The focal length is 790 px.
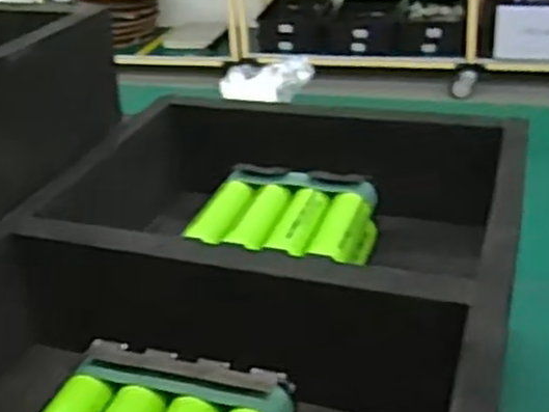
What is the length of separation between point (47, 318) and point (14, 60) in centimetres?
19.5

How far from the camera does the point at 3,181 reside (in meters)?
0.595

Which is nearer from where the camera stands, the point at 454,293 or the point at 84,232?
the point at 454,293

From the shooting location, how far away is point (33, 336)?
0.576 m

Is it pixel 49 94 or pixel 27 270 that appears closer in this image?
pixel 27 270

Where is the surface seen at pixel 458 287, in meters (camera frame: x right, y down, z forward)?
(0.109, 0.048, 0.482)

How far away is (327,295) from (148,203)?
0.294 m

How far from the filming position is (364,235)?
0.682 m

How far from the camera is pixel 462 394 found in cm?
39.4

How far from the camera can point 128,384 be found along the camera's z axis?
0.473 m

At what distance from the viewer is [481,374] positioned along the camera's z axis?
406mm

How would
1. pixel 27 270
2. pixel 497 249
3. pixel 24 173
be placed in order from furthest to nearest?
pixel 24 173 → pixel 27 270 → pixel 497 249

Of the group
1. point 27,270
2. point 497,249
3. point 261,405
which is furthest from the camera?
point 27,270

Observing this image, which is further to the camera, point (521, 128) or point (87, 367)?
point (521, 128)

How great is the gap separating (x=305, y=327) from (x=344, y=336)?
0.028 metres

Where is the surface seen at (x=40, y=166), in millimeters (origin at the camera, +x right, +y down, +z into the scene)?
(-193, -33, 639)

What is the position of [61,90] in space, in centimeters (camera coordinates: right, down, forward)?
(-17.9, -9.7, 64.7)

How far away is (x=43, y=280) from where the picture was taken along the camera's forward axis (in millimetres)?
565

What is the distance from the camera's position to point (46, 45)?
0.611 m

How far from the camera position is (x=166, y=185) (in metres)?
0.774

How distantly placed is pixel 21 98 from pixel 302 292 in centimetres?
26.6

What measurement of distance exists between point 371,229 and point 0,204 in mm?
310

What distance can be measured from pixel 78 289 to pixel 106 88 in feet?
0.743
